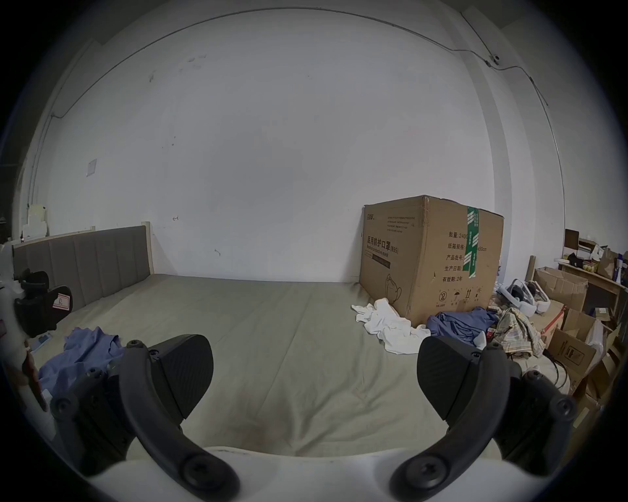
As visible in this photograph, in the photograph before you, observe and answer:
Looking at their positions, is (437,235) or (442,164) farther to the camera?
(442,164)

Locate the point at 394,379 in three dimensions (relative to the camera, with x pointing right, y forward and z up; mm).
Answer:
(209, 376, -328)

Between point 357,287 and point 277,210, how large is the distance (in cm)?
67.1

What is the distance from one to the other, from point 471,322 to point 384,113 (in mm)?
1350

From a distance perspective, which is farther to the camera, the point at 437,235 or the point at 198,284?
the point at 198,284

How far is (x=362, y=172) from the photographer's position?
108.7 cm

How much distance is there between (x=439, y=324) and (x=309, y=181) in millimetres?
989

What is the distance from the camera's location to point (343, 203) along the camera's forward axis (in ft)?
3.655

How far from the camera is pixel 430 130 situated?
3.438 ft

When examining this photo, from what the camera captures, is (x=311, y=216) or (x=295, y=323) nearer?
(x=295, y=323)

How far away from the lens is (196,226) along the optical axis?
3.477 feet

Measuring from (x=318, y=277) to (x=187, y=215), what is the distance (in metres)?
0.970

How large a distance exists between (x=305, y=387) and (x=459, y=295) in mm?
664

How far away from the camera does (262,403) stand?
30.2 centimetres

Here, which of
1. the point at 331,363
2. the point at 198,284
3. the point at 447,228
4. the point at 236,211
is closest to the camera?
the point at 331,363

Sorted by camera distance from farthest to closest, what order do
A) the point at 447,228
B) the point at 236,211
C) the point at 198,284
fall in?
the point at 236,211 > the point at 198,284 > the point at 447,228

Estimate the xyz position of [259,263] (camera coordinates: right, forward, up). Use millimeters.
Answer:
(-338, 1135, -72)

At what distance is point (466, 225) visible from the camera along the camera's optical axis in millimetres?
542

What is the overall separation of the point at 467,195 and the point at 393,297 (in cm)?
123.7

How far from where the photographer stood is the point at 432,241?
0.541 meters

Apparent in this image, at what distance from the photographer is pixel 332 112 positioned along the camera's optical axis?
1.000 m

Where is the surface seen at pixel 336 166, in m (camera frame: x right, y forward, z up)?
(0.142, 1.070, 0.530)

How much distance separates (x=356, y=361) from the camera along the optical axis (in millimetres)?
458
